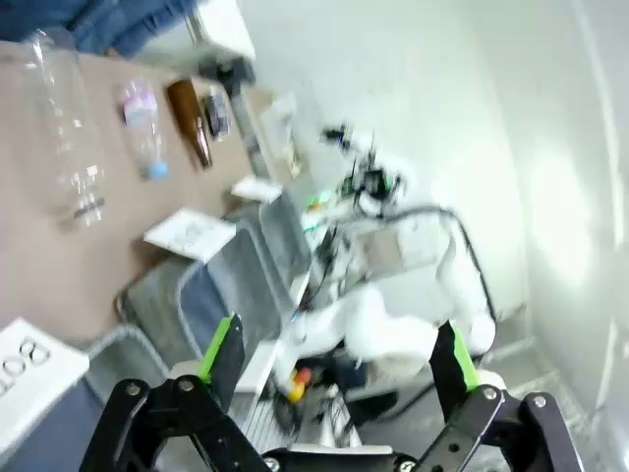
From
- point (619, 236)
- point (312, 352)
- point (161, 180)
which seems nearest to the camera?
point (161, 180)

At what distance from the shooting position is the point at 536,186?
2522mm

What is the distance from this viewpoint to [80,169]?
1.269 feet

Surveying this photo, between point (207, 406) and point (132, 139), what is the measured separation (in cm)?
54.1

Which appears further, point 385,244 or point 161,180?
point 385,244

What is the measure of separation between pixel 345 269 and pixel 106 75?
99.17 inches

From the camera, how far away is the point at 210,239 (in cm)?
50.3

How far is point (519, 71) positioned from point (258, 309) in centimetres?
266.1

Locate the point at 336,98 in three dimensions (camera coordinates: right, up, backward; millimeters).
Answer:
(182, 1163, -2755)

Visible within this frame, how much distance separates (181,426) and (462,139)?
3124 mm

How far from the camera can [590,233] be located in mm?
1928

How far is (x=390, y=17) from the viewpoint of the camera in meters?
2.452

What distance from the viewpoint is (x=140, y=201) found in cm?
49.9

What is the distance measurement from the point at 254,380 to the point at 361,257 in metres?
2.862

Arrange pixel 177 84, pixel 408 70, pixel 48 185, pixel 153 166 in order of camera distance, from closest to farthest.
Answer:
pixel 48 185, pixel 153 166, pixel 177 84, pixel 408 70

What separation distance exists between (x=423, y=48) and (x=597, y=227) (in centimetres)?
190.9

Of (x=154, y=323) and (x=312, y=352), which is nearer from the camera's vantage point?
(x=154, y=323)

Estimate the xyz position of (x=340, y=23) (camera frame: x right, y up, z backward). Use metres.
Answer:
(0.212, 1.762, -2.507)

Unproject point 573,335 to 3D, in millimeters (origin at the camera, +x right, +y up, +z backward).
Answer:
(2153, -786, -2335)

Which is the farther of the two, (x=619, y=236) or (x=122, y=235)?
(x=619, y=236)

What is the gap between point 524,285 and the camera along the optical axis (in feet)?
10.518

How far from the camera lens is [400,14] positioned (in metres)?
2.430

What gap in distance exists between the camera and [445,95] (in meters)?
2.660
